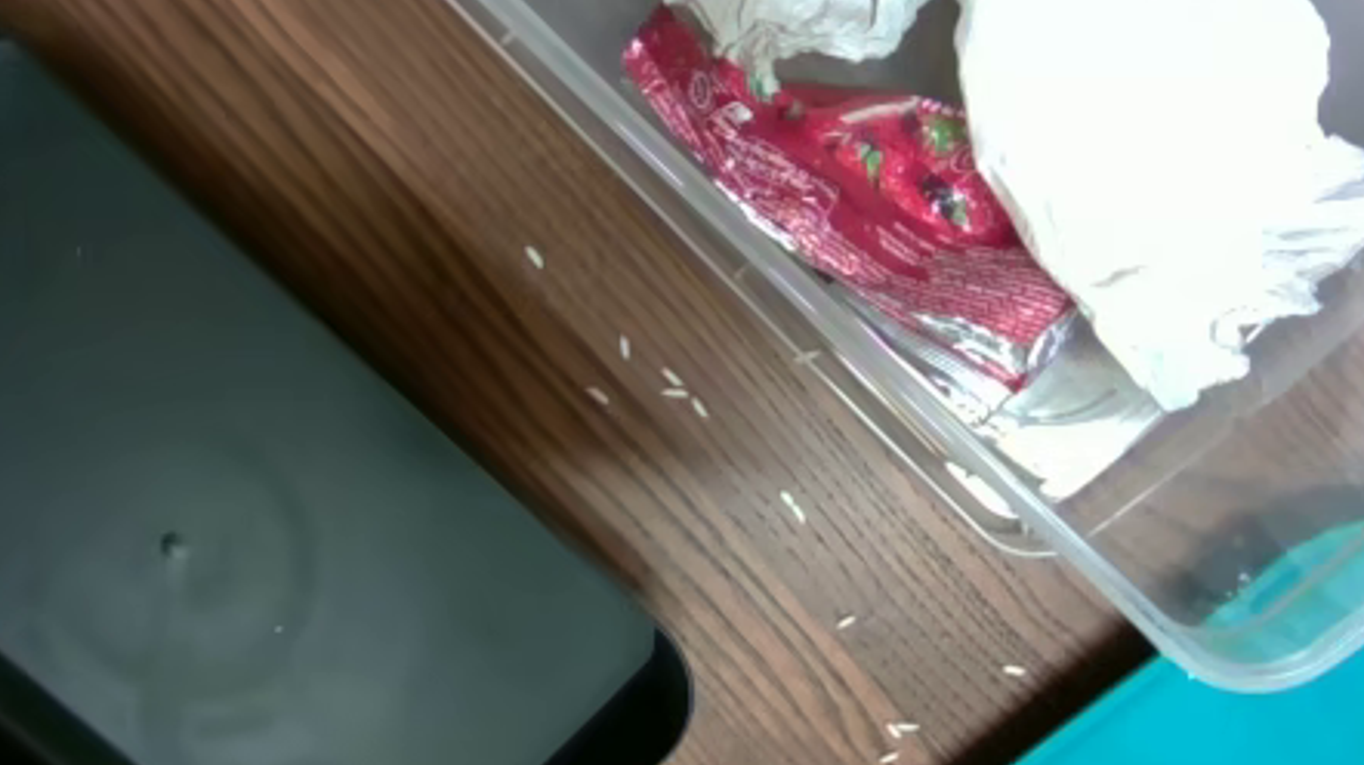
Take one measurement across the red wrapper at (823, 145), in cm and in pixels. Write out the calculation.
Actual span ≈ 12.1 cm
Edges: (648, 24), (1068, 316)
Apparent span = sqrt((1068 - 648)^2 + (316 - 24)^2) = 512 px
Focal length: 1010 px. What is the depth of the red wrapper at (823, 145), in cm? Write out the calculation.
Distance from the camera = focal length * actual span / apparent span = 1010 * 12.1 / 512 = 23.9 cm
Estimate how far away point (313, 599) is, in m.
0.296
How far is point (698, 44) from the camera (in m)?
0.230
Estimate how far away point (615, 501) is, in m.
0.287
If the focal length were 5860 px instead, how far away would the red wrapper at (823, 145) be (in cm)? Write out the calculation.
Distance from the camera = focal length * actual span / apparent span = 5860 * 12.1 / 512 = 138.5 cm
